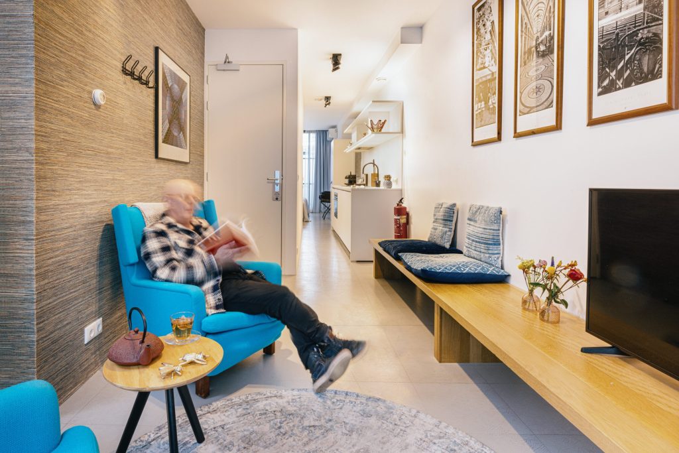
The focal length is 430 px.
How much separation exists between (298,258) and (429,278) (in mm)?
3219

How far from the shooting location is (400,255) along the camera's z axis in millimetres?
3477

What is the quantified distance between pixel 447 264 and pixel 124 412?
1982 mm

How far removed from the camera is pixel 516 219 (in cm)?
269

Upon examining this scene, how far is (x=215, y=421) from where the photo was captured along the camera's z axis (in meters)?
1.80

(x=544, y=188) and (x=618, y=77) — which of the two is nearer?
(x=618, y=77)

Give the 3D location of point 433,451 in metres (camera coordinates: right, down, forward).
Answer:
(0.35, 0.84, 1.61)

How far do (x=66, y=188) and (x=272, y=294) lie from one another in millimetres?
1090

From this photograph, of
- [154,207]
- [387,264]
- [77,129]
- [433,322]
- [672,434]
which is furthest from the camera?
[387,264]

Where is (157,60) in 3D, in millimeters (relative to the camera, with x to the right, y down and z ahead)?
(-1330, -1216, 3154)

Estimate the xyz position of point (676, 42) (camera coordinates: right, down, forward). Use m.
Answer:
(1.18, -0.64, 1.51)

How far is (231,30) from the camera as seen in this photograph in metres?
4.66

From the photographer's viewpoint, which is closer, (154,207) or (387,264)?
(154,207)

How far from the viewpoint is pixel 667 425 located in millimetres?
1132

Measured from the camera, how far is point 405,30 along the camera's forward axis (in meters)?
4.73

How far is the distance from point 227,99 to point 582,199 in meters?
3.81

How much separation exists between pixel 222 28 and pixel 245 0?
0.77 m

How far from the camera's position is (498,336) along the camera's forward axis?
5.98 ft

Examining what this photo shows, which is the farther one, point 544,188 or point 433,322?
point 433,322

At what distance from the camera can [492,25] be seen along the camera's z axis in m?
2.98

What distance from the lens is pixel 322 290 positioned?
4133 mm

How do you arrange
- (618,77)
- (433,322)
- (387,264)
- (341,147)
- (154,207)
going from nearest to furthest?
(618,77) → (154,207) → (433,322) → (387,264) → (341,147)

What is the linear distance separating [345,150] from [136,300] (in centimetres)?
756
